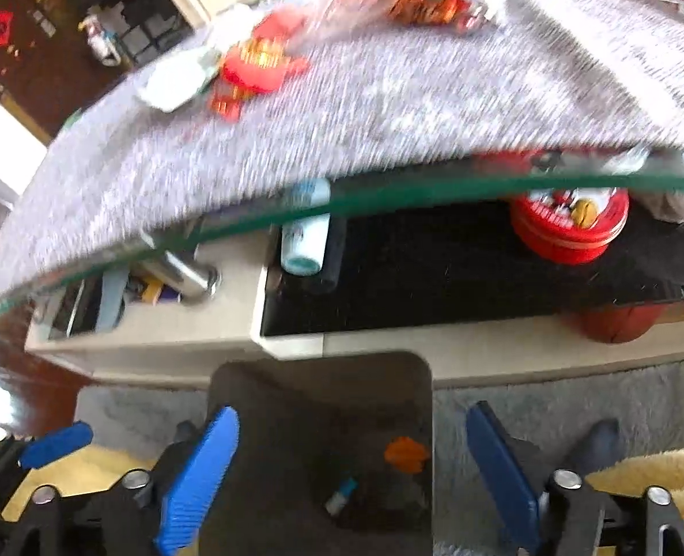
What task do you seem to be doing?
Probably clearing litter from the table into a bin.
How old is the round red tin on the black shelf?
I can't tell from a photo.
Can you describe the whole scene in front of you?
I'm looking down at a glass-edged table covered with a grey cloth, with some red and gold wrapped items on top. A black shelf below the glass holds a round red tin and a pale cylinder. Beneath that, between blue-tipped gripper fingers, is a dark bin with an orange scrap and a small blue and white item in it.
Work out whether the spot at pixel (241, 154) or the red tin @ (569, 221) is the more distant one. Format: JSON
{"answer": "red tin @ (569, 221)"}
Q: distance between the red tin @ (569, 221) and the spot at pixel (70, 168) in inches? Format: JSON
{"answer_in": 19.9}
